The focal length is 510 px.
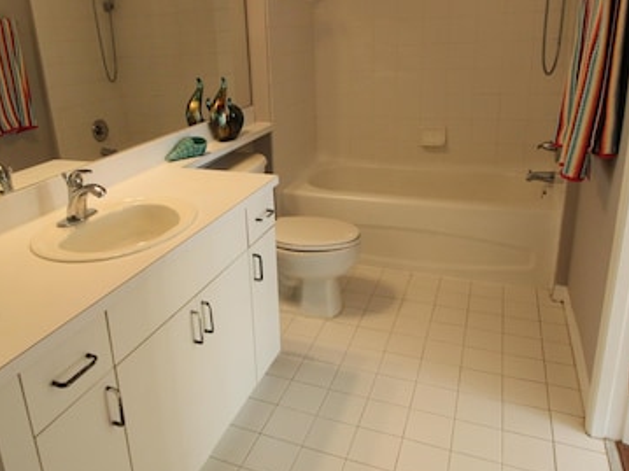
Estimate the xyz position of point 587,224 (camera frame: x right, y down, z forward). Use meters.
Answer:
(1.07, -0.05, 2.16)

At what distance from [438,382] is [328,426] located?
1.62 feet

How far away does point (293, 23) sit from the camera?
288 centimetres

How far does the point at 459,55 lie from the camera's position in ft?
9.96

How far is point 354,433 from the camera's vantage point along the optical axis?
1.85 meters

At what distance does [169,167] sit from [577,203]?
180cm

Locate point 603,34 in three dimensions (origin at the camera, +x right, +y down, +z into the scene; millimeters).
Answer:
(854, -607, 1582)

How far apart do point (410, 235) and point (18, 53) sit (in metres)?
2.10

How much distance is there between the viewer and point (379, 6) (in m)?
3.06

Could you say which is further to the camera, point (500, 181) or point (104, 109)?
point (500, 181)

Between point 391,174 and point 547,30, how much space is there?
1.18 metres

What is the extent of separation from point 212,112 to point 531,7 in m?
1.88

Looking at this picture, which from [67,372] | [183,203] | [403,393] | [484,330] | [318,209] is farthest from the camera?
[318,209]

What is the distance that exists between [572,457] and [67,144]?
191cm

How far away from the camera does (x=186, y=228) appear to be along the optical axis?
4.51ft

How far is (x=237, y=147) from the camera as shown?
2.40 metres

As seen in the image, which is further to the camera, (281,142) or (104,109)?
(281,142)

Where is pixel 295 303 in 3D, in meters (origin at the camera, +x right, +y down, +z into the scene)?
(-0.11, 0.33, 2.62)

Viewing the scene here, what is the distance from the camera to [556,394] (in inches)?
80.6

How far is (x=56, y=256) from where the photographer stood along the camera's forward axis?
3.94ft

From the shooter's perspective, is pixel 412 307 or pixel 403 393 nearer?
pixel 403 393

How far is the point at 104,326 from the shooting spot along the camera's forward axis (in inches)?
42.0

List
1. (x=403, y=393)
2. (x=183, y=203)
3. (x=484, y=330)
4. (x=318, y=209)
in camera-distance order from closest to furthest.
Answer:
1. (x=183, y=203)
2. (x=403, y=393)
3. (x=484, y=330)
4. (x=318, y=209)
